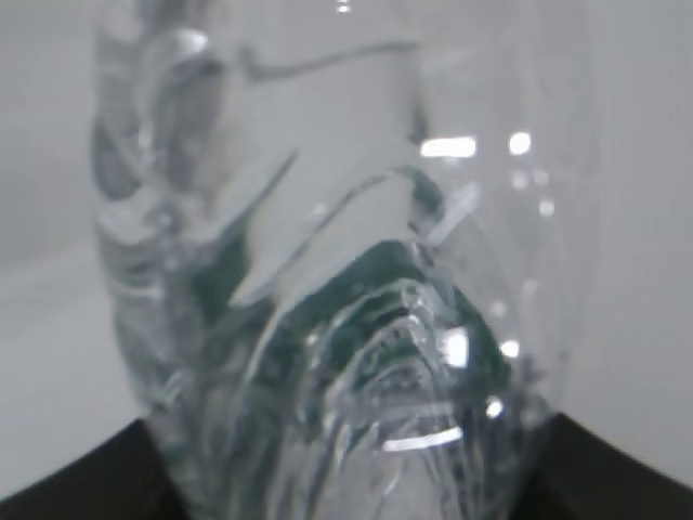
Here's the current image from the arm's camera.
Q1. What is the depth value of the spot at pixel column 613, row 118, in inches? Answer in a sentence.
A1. Looking through the camera, the spot at pixel column 613, row 118 is about 13.1 in away.

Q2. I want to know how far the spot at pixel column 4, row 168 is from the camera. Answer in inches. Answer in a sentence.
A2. In this image, the depth of the spot at pixel column 4, row 168 is roughly 11.1 in.

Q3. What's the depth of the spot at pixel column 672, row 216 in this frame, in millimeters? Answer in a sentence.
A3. The camera sees the spot at pixel column 672, row 216 at a depth of 312 mm.

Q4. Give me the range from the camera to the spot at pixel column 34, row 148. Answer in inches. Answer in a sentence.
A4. The z-distance from the camera to the spot at pixel column 34, row 148 is 11.5 in.

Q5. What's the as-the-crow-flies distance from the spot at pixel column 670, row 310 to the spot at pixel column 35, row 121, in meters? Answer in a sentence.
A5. A string stretched from the spot at pixel column 670, row 310 to the spot at pixel column 35, row 121 would measure 0.370 m.

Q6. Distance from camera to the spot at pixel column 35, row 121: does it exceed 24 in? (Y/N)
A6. N.

